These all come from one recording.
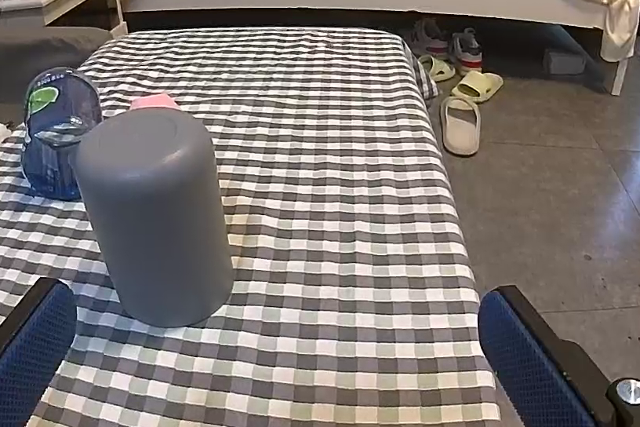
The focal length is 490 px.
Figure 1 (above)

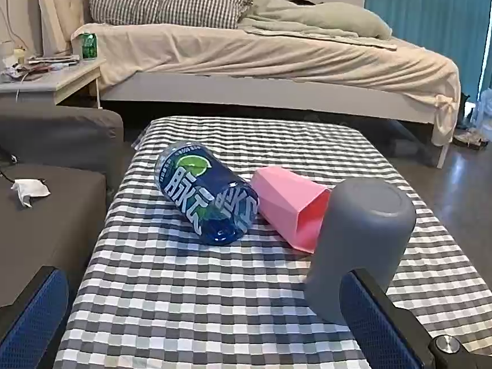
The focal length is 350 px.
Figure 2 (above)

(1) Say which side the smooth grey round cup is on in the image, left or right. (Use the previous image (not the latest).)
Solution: Left.
